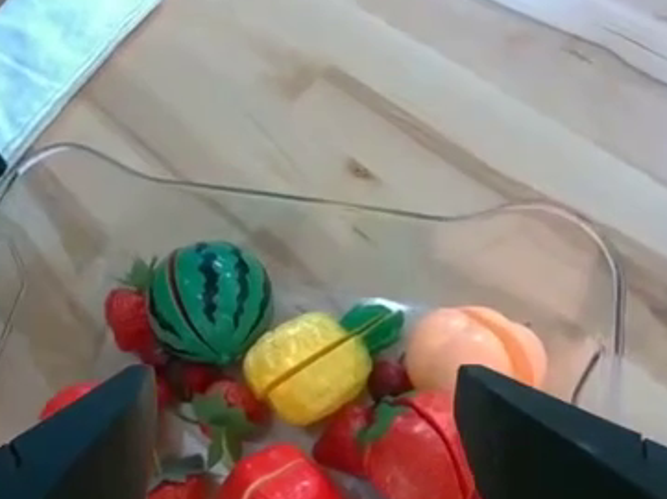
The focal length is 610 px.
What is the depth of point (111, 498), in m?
0.079
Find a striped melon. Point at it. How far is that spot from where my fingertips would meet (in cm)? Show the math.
Where the fingertips would meet: pixel (323, 391), depth ≈ 10.9 cm
Striped melon: pixel (213, 287), depth ≈ 27.8 cm
Forward = object depth - fingertip depth = 27.8 - 10.9 = 16.9 cm
Right of the fingertips ≈ -3.4 cm
Down from the fingertips ≈ -1.9 cm
Straight-line distance = sqrt(forward^2 + right^2 + down^2) = sqrt(16.9^2 + (-3.4)^2 + (-1.9)^2) = 17.3 cm
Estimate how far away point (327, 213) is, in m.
0.348
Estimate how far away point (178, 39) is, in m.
0.426
